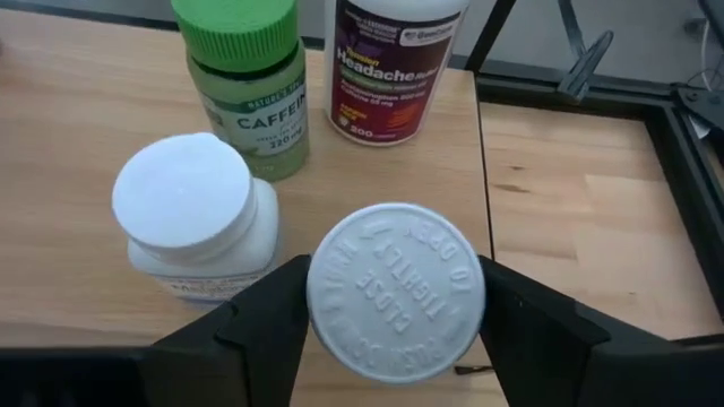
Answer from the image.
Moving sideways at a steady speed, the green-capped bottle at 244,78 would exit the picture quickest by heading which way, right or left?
left
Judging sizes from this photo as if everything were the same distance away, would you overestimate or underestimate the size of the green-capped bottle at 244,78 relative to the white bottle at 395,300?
underestimate
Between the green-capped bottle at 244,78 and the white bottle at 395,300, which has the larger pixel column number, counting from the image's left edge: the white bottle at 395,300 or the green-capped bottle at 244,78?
the white bottle
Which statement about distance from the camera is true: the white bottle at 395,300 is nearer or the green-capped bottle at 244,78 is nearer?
the white bottle is nearer
